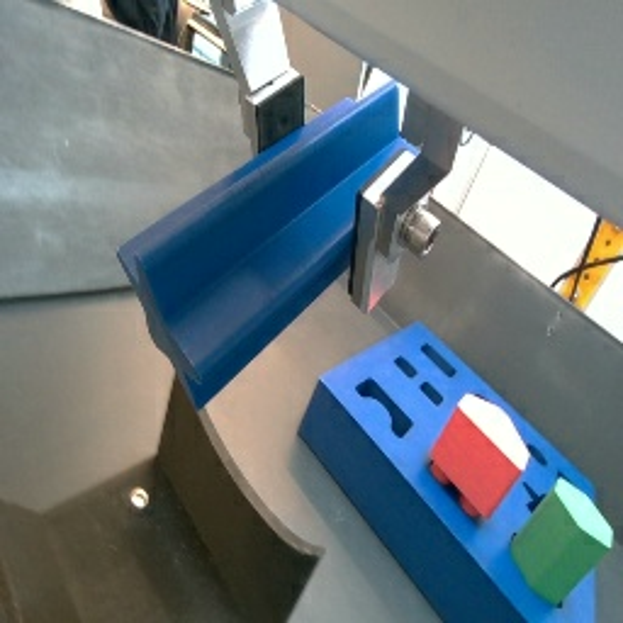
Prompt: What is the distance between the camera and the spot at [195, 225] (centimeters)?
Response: Somewhere near 10.8 cm.

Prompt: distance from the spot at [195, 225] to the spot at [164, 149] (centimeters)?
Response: 35.3 cm

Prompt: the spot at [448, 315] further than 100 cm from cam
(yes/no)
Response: No.

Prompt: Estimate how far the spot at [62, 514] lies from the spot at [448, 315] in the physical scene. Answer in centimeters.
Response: Estimated: 49.6 cm.

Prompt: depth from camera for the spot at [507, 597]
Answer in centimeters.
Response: It's roughly 24.7 cm from the lens.

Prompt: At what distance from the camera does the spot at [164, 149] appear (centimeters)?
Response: Somewhere near 41.7 cm.

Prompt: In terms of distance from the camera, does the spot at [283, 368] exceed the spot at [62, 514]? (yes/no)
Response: Yes.

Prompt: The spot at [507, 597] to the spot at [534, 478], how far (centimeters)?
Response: About 14.3 cm apart.

